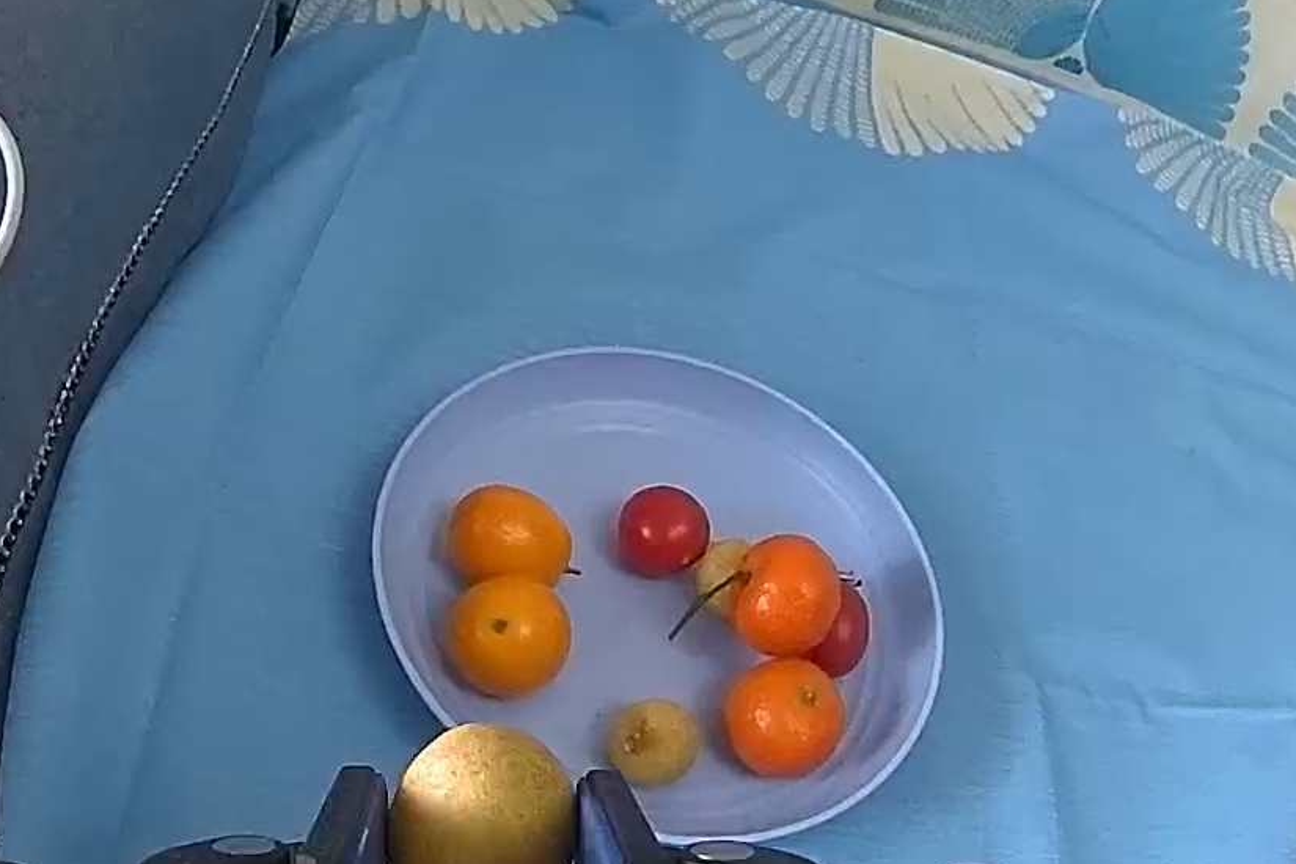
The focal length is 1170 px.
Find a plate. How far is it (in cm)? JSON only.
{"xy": [585, 432], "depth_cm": 41.9}
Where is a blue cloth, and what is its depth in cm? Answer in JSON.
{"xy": [1284, 580], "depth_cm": 44.1}
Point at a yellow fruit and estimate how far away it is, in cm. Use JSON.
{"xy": [481, 822], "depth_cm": 13.0}
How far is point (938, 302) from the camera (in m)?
0.51
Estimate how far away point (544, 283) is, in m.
0.48
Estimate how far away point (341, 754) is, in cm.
33.5
